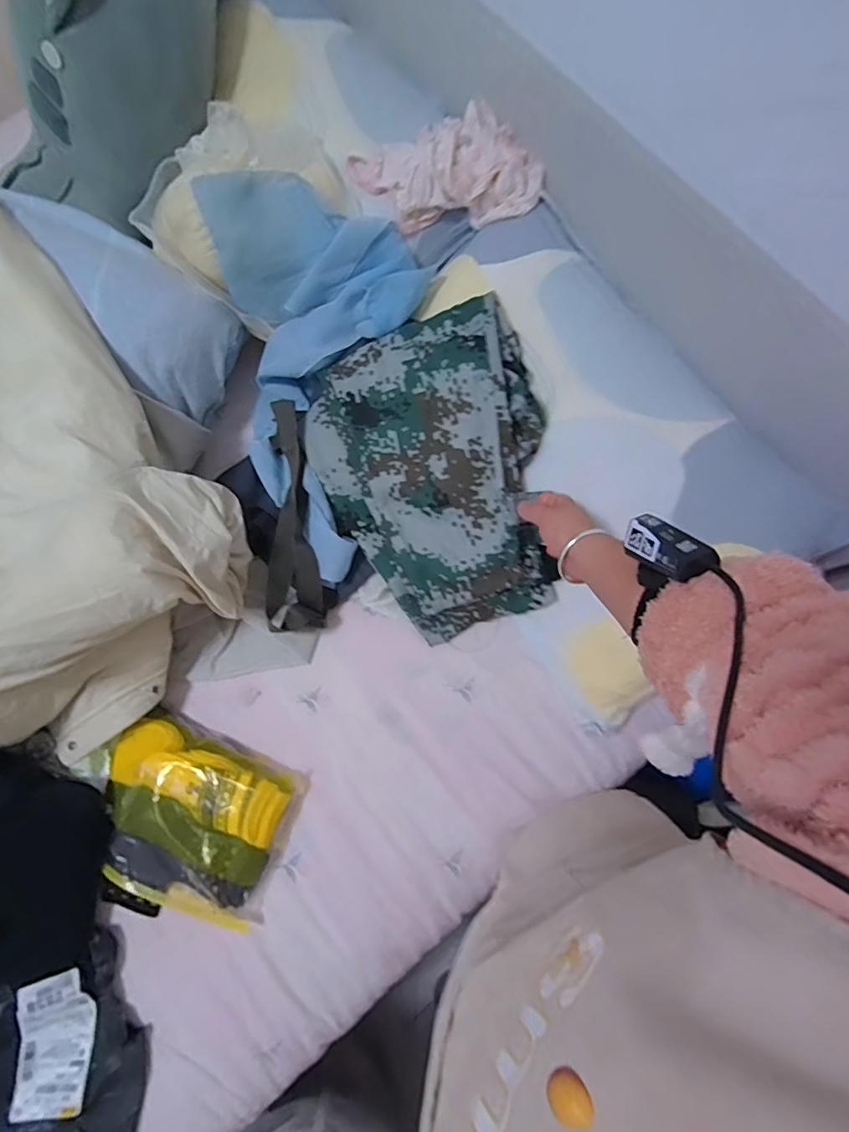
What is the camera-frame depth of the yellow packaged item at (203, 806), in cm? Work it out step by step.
Opposite edges: (71, 770), (285, 846)
Actual size across the line of sight ≈ 29.3 cm
Size in the image = √((285 − 71)² + (846 − 770)²) = 227 px
Focal length ≈ 520 px
Distance = focal length × actual size / size in the image = 520 × 29.3 / 227 = 67.1 cm
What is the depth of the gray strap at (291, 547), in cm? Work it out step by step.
Opposite edges: (293, 404), (291, 631)
Actual size across the line of sight ≈ 31.4 cm
Size in the image = √((293 − 291)² + (631 − 404)²) = 227 px
Distance = focal length × actual size / size in the image = 520 × 31.4 / 227 = 71.9 cm
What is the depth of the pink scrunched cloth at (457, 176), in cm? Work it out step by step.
Opposite edges: (371, 196), (513, 131)
Actual size across the line of sight ≈ 21.4 cm
Size in the image = √((513 − 371)² + (196 − 131)²) = 156 px
Distance = focal length × actual size / size in the image = 520 × 21.4 / 156 = 71.3 cm
